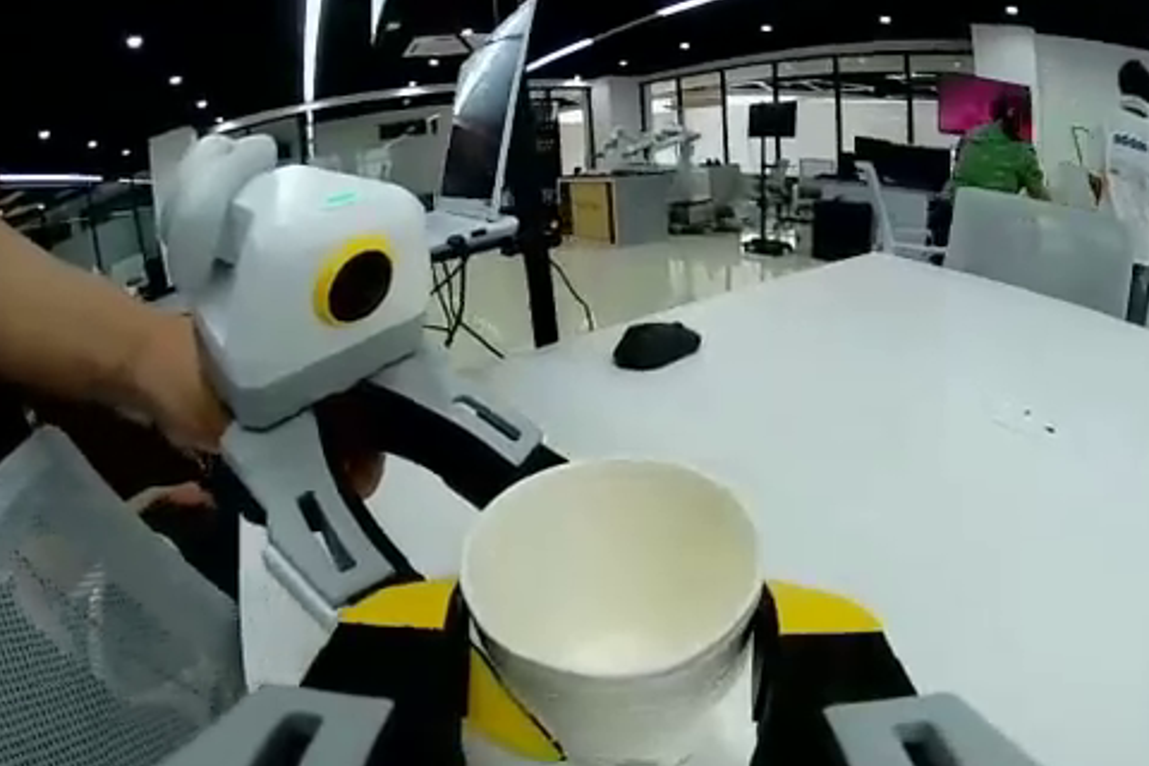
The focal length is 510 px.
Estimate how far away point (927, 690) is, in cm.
16.0
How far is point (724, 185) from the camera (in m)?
5.090
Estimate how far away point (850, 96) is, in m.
4.745
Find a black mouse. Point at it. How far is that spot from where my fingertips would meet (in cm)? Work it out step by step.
Where the fingertips would meet: at (648, 549), depth ≈ 12.8 cm
Black mouse: at (649, 343), depth ≈ 53.5 cm
Forward = object depth − fingertip depth = 53.5 − 12.8 = 40.7 cm
Right of the fingertips ≈ 3.4 cm
Down from the fingertips ≈ -5.5 cm
Straight-line distance = √(forward² + right² + down²) = √(40.7² + 3.4² + (-5.5)²) = 41.2 cm
